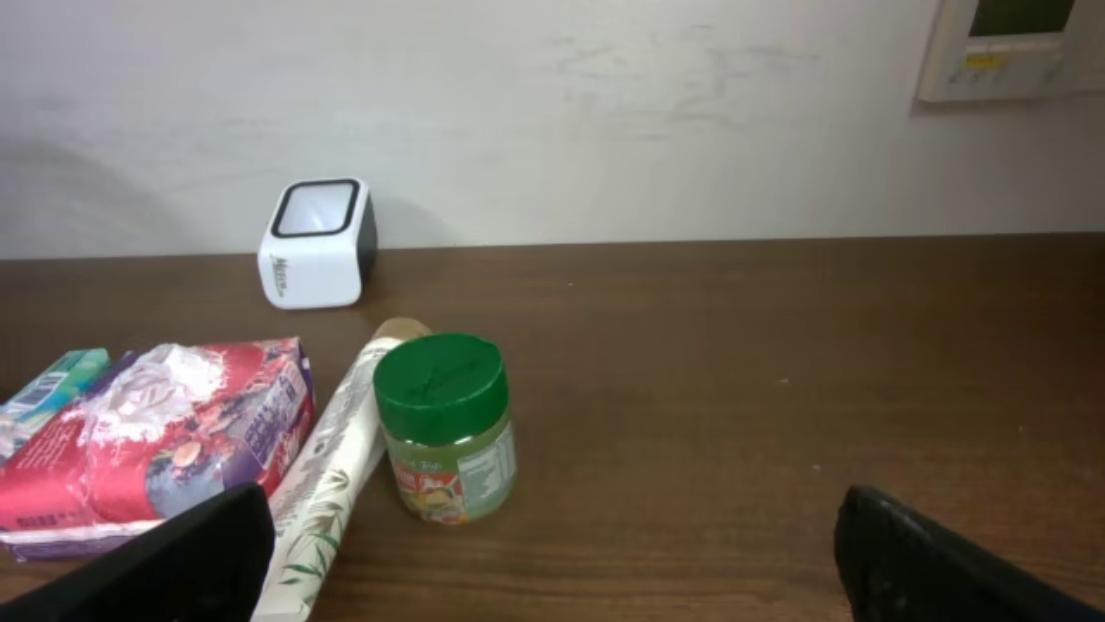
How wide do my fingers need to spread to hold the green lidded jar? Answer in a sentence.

To grasp the green lidded jar, the gripper must open about 2.4 inches.

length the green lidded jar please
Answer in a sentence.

The longest side of the green lidded jar is approximately 3.9 inches.

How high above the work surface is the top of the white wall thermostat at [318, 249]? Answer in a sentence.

The top of the white wall thermostat at [318, 249] is 3.4 inches above the work surface.

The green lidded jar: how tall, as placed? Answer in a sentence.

As it sits, the green lidded jar is 3.4 inches tall.

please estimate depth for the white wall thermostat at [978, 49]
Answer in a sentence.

The white wall thermostat at [978, 49] appears at a camera distance of 20.3 inches.

